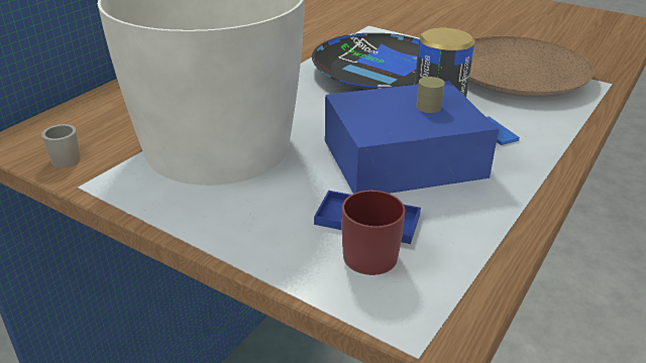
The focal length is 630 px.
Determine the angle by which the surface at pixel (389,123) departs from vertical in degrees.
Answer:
90 deg
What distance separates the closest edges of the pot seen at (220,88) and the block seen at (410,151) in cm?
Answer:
3.7 cm
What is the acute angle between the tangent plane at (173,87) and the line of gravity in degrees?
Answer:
6 deg
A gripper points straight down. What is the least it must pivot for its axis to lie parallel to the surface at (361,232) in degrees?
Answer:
0 deg
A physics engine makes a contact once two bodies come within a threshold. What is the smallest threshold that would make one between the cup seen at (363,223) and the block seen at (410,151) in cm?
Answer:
7.2 cm
